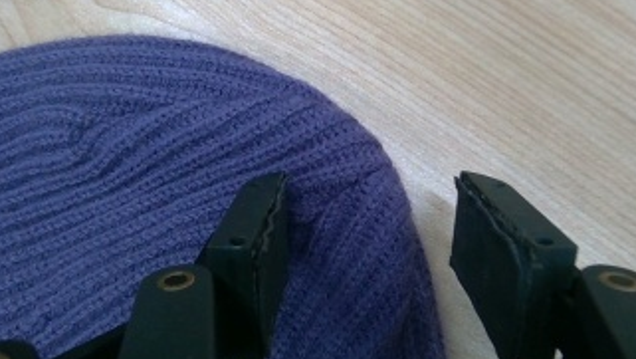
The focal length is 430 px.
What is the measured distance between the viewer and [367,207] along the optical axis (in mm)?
93

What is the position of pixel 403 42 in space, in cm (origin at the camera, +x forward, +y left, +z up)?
(13.2, -2.6, 4.2)

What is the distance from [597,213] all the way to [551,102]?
34 millimetres

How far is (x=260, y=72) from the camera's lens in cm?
10.3

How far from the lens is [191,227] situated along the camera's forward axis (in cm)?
9.8

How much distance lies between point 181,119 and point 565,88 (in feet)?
0.36

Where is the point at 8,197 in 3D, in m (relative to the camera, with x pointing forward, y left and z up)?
(0.104, 0.073, -0.004)

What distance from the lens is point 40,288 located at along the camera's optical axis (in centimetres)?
9.8

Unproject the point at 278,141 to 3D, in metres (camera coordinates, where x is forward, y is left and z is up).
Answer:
(0.097, 0.009, 0.008)

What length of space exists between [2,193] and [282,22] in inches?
3.49

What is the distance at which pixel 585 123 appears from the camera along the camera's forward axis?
122mm

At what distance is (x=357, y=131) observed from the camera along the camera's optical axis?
9.7cm

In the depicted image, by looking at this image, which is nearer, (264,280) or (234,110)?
(264,280)

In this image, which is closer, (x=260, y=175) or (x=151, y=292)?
(x=151, y=292)

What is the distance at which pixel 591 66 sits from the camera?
4.91 inches

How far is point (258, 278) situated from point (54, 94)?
75 millimetres

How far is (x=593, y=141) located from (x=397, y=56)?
63 millimetres

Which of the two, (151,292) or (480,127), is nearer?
(151,292)

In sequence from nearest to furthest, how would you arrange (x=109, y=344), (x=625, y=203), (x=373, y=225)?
(x=109, y=344) → (x=373, y=225) → (x=625, y=203)

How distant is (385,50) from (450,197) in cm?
4.9

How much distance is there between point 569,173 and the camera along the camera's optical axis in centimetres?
12.0

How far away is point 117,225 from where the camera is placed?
0.10 meters

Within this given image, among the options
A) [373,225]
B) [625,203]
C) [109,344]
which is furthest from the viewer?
[625,203]
